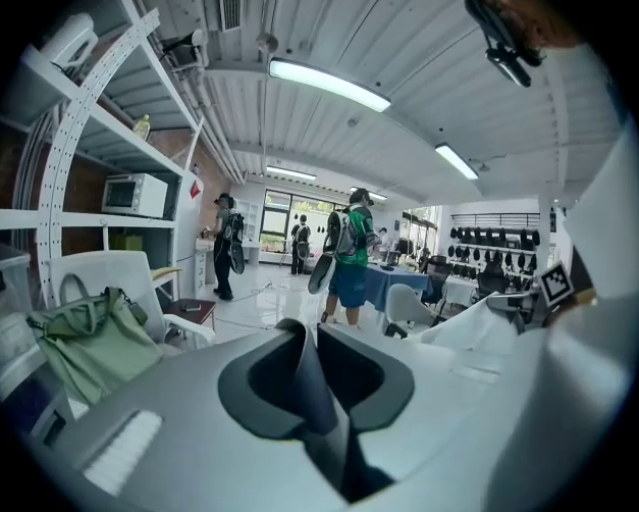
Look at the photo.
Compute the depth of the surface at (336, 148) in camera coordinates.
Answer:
2.67 meters
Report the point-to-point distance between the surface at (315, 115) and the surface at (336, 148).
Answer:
0.94 meters
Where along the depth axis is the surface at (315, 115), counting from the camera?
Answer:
1.82 meters
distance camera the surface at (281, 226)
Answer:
4.41 meters
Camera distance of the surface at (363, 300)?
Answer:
1.50 meters
